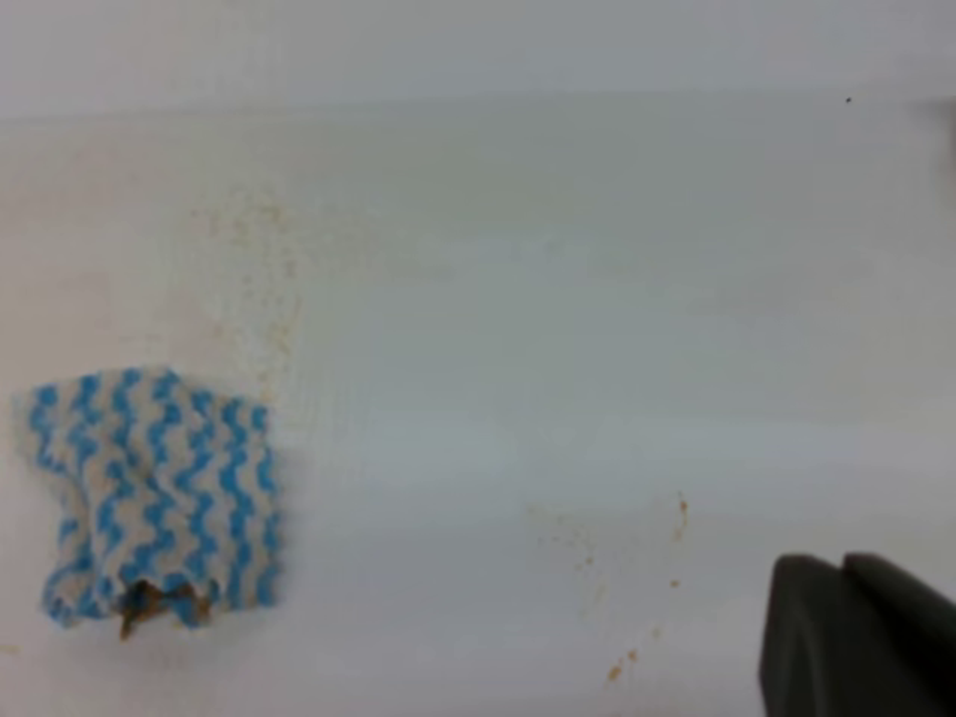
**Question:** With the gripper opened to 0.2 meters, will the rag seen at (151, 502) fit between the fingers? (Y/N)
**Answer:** Y

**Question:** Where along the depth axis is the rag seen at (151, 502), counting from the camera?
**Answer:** Maybe 0.287 meters.

